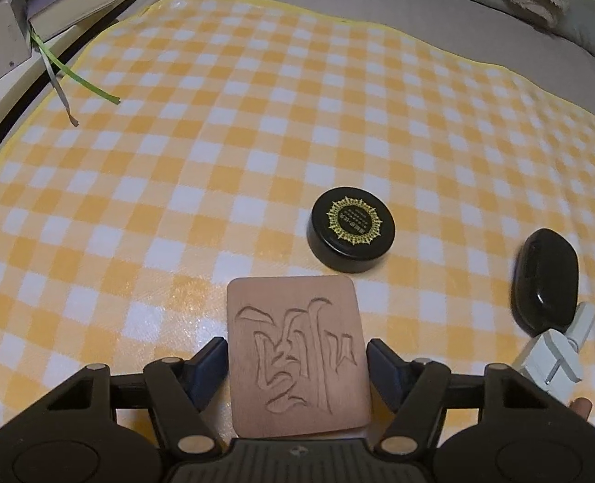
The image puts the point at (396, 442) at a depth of 2.3 inches.
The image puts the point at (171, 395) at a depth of 3.1 inches.
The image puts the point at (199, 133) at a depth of 9.2 inches.
